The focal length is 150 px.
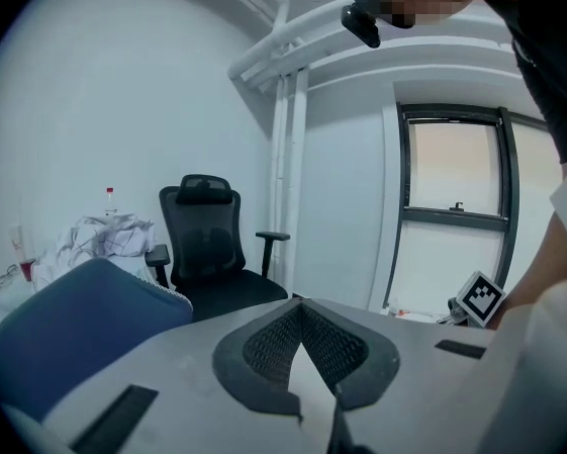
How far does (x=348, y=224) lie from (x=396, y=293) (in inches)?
29.68

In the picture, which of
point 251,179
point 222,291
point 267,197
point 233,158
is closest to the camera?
point 222,291

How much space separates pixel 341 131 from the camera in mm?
930

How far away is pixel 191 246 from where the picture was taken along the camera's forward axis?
2.676 ft

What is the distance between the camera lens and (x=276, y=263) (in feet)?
3.711

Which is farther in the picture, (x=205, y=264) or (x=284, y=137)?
(x=284, y=137)

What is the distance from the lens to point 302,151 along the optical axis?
0.964 meters

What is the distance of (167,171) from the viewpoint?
30.49 inches

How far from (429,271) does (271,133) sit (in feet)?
6.012

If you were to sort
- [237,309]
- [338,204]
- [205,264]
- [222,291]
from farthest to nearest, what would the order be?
[338,204] → [205,264] → [222,291] → [237,309]

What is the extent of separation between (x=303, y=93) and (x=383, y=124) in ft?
1.943

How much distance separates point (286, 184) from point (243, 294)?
72.3 cm

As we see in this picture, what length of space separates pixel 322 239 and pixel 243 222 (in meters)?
0.662

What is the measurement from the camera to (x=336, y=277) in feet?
3.482

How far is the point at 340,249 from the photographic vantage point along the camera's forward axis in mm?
1025

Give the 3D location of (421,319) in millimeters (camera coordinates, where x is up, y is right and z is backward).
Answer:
(-731, 1058, -809)

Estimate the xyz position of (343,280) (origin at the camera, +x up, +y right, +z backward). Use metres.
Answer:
(-0.393, 0.429, -1.027)

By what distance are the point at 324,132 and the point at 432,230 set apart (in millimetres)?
1085

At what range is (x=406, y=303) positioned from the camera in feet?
3.126

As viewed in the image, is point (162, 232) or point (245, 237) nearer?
point (162, 232)

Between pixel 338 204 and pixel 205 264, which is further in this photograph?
pixel 338 204

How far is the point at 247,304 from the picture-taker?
65.3 centimetres

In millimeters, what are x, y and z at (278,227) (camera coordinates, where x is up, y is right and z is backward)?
(0, -36, -1092)
